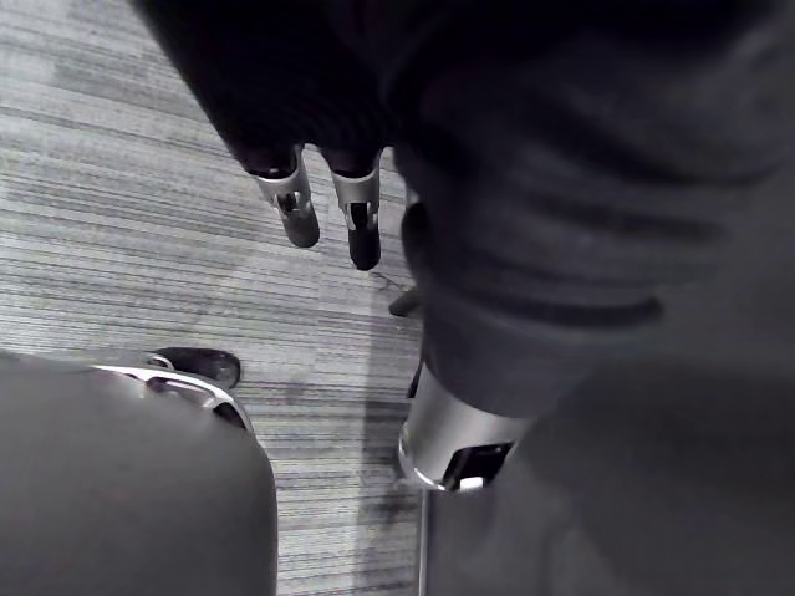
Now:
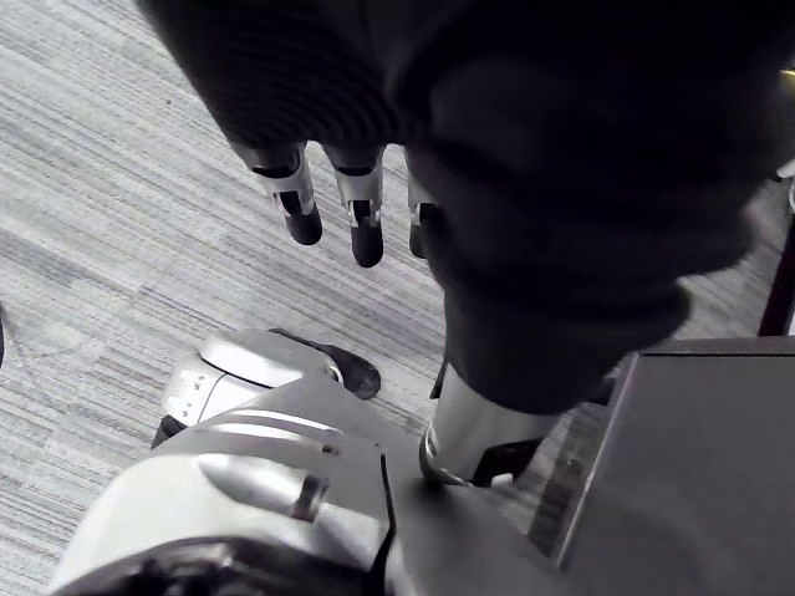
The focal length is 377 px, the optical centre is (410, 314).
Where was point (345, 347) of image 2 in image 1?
[185, 344]
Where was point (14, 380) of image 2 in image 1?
out of view
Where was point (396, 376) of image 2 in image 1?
[255, 353]
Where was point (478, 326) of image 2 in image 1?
on the gripper
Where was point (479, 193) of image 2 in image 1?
on the gripper
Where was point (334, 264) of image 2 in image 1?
[137, 261]
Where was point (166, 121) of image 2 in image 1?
out of view
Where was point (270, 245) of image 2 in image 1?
[49, 264]
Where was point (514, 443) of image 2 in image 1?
on the gripper
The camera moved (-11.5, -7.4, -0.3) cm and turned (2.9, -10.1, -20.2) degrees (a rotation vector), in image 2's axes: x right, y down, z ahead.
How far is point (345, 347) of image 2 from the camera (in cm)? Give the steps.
In image 1: (185, 344)
Lens distortion: small
With the camera's turn undone = (185, 344) rotated by (-2.9, 10.1, 20.2) degrees = (266, 297)
Shift in x = 266 - 345 = -79 px
Pixels from centre = 266 - 410 = -144 px
Depth = (focal length * move right - pixels from centre * move ahead) / shift = (377 * (-11.5) - (-144) * (-0.3)) / (-79) = (-4335.5 - 43.2) / (-79) = -4378.7 / (-79) = 55.4 cm
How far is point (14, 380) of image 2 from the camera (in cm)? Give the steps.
In image 1: out of view, so can't triangulate
Depth ~ 46.0 cm
